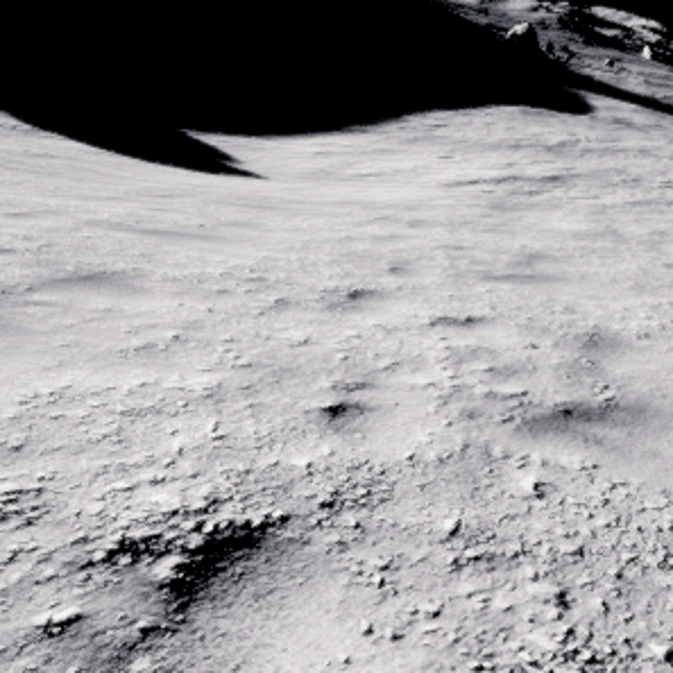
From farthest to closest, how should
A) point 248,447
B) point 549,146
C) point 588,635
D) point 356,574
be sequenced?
point 549,146
point 248,447
point 356,574
point 588,635

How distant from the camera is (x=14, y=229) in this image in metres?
7.67

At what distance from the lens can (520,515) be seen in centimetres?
322

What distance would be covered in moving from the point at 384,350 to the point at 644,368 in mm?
1943

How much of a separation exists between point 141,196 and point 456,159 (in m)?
16.5

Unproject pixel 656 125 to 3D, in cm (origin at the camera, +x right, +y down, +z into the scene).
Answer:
(2314, -1512, 4797)

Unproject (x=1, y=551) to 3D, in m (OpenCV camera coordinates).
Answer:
(-1.04, 0.65, 2.75)

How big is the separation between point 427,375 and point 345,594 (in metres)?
2.19

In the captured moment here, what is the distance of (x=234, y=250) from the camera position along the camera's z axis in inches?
327

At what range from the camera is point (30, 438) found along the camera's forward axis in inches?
139

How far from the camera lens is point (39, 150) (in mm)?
16744

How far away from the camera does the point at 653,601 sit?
2.76m

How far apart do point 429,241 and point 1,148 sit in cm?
991

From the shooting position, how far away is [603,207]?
56.3ft

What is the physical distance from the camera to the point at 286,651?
243cm

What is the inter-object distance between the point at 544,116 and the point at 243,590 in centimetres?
4375

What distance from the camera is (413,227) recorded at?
38.8 ft

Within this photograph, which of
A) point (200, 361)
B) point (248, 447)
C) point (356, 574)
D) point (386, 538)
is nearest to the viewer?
point (356, 574)

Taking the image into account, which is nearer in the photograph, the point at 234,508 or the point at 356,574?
the point at 356,574

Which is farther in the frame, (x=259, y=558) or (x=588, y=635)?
(x=259, y=558)

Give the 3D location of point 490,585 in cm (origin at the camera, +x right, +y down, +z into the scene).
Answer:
(58, 87, 277)

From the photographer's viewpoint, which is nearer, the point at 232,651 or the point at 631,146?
the point at 232,651

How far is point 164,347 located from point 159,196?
8221mm
